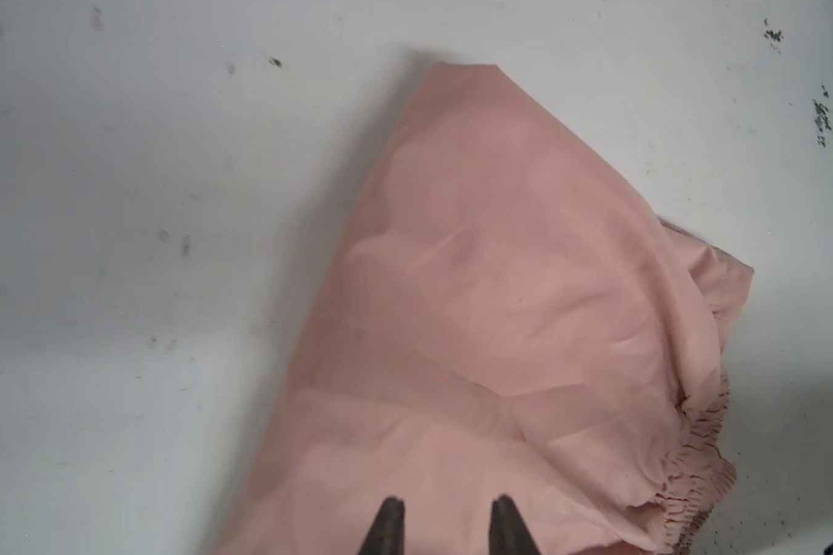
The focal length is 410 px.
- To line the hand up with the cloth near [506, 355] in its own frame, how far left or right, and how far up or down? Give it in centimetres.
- right 3.6 centimetres, down 4.9 centimetres
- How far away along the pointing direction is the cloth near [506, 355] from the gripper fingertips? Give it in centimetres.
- 12.5 centimetres
